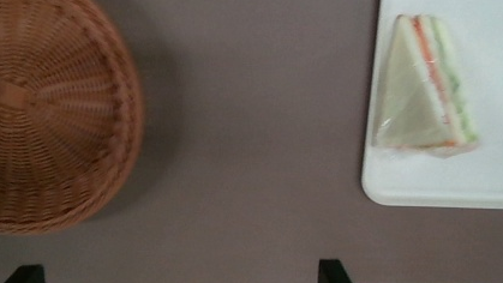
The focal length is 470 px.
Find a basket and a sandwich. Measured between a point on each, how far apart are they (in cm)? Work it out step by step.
Basket: pixel (4, 102), depth ≈ 50.9 cm
Sandwich: pixel (423, 112), depth ≈ 48.6 cm
Gap across the image ≈ 45.1 cm
Depth gap = 50.9 - 48.6 = 2.3 cm
Total distance = sqrt(gap across the image^2 + depth gap^2) = sqrt(45.1^2 + 2.3^2) = 45.2 cm
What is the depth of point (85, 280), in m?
0.582
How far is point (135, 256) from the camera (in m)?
0.571
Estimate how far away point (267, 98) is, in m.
0.515
